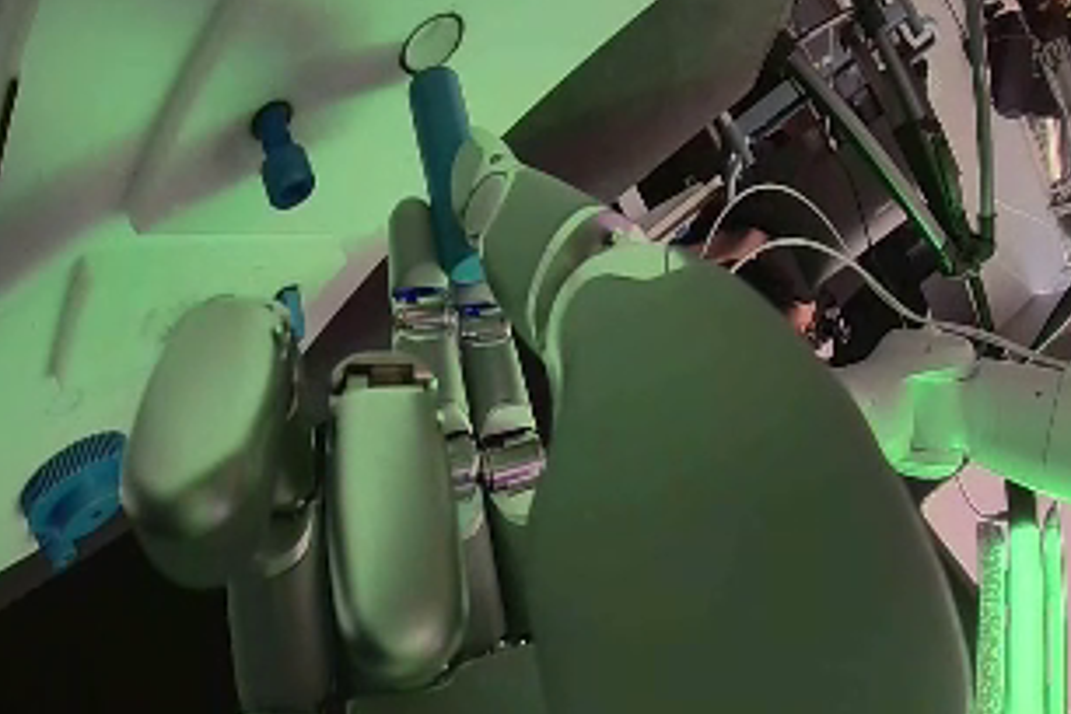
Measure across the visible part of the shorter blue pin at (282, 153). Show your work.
Physical size ≈ 2.4 cm
Edges: (271, 103), (295, 209)
Size in the image = √((295 − 271)² + (209 − 103)²) = 109 px
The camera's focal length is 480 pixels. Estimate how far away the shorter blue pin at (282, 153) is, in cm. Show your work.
Depth = focal length × physical size / size in the image = 480 × 2.4 / 109 = 10.6 cm
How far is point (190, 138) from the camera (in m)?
0.086
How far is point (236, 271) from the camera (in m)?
0.145
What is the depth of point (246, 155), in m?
0.106
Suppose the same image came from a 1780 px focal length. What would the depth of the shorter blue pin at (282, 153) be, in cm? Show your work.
Depth = focal length × physical size / size in the image = 1780 × 2.4 / 109 = 39.2 cm
